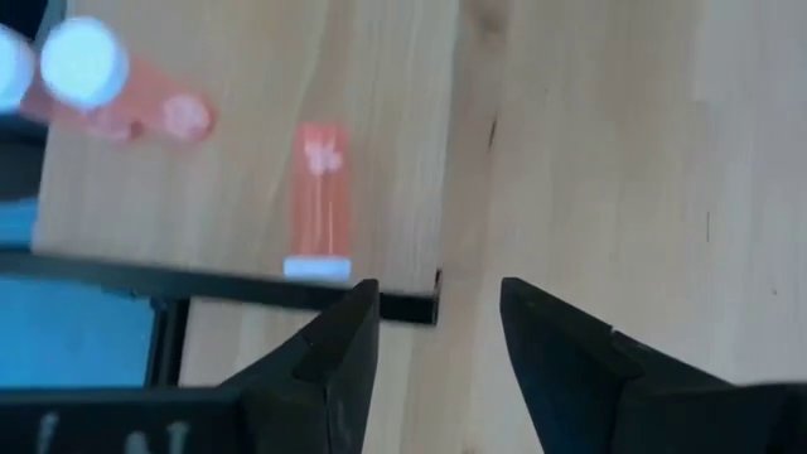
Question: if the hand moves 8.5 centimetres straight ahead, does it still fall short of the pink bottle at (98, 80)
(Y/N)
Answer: N

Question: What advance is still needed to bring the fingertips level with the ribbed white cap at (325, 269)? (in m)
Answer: ~0.057 metres

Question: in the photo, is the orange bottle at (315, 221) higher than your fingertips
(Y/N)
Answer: Y

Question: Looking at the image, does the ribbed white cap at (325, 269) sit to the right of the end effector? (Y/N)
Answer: N

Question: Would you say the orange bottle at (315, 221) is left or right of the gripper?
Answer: left

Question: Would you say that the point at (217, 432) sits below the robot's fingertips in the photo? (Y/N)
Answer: Y

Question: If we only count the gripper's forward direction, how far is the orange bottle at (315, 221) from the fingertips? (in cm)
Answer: ~7.3 centimetres

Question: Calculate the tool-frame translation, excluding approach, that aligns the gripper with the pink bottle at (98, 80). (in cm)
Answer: 11.0 centimetres left / 5.3 centimetres up

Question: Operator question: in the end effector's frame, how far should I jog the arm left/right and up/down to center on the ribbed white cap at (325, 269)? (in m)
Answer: 0.042 metres left / 0.022 metres down

